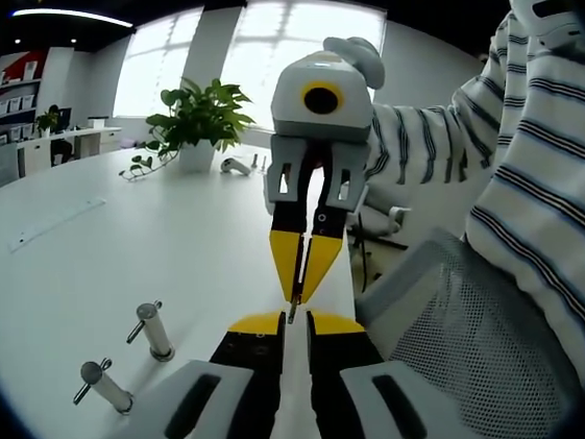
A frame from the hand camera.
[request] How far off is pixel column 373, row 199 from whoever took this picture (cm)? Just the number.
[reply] 191.1
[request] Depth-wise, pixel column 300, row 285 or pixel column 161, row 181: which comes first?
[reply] pixel column 300, row 285
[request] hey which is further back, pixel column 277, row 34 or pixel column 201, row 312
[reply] pixel column 277, row 34
